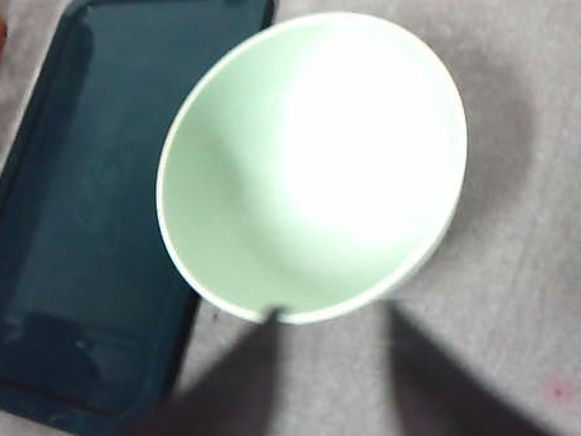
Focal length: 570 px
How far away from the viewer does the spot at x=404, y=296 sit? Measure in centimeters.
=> Around 25.7 centimeters.
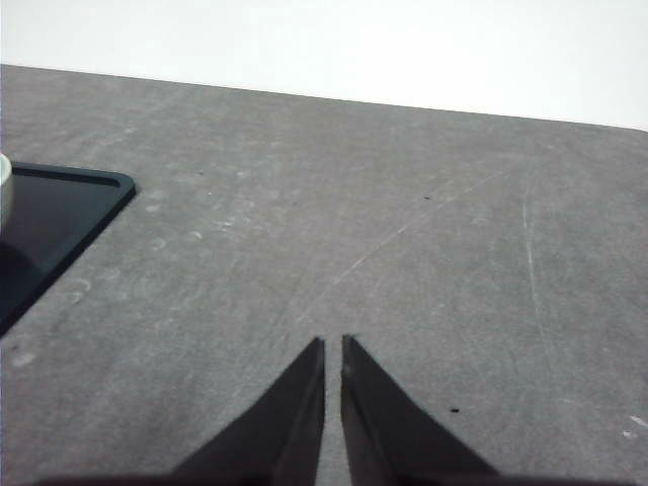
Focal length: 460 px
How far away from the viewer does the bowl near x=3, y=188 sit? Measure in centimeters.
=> Around 29.2 centimeters.
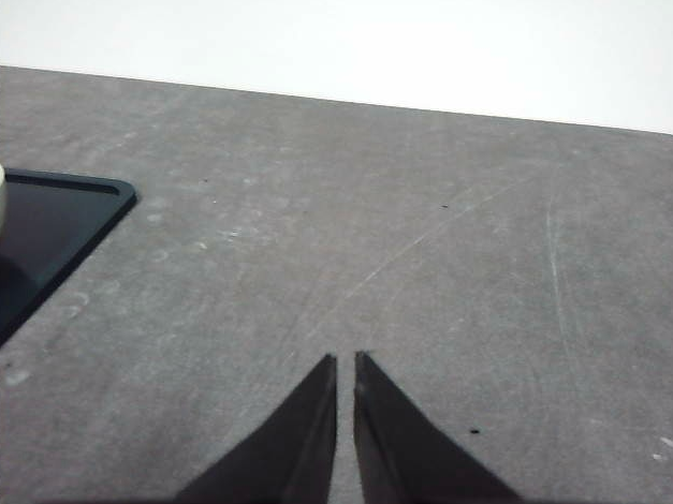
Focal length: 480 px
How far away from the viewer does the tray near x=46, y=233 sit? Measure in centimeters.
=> Around 36.3 centimeters.
